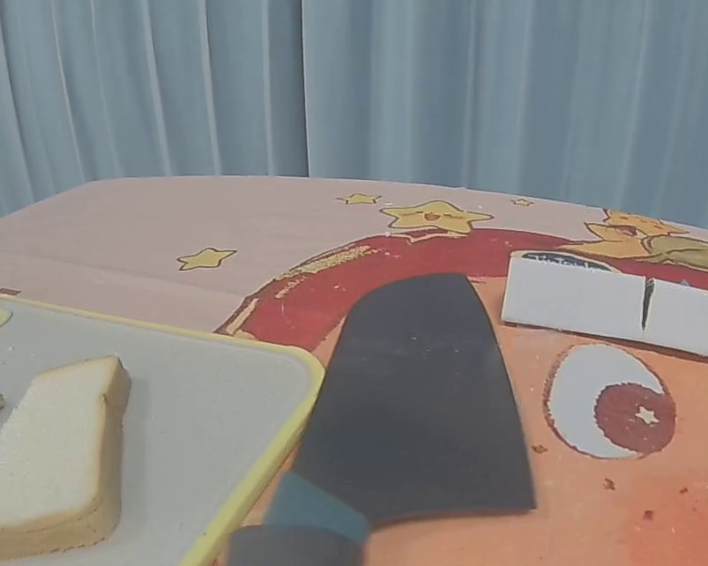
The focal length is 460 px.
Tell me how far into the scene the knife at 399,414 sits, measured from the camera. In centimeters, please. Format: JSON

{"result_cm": 14.0}

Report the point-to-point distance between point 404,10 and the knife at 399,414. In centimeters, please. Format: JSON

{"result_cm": 90.2}

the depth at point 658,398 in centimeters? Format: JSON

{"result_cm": 14.1}

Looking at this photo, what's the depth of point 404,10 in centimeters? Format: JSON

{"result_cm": 83.7}

